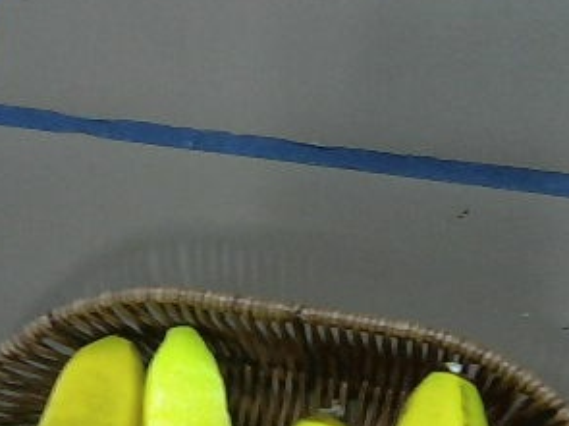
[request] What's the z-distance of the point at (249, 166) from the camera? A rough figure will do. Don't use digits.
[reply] Forty-one centimetres.
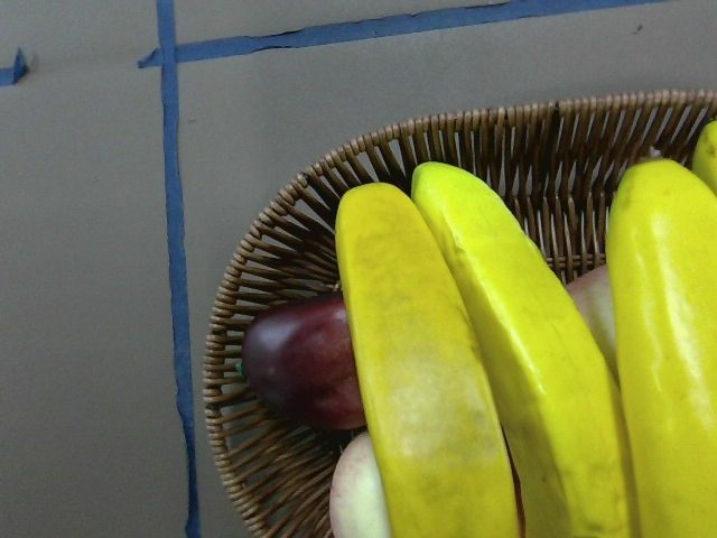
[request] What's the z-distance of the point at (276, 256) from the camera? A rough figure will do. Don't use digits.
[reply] Twenty-four centimetres.
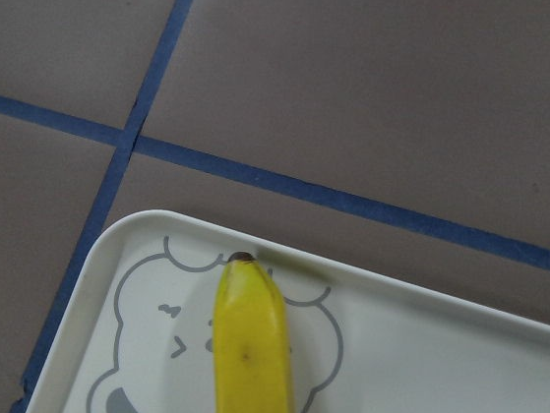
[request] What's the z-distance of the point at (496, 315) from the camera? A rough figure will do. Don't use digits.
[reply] Twenty centimetres.
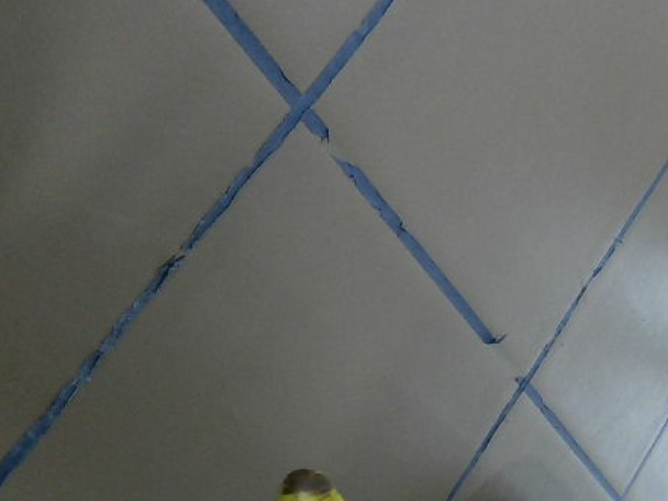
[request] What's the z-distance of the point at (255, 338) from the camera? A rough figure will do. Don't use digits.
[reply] Forty-three centimetres.
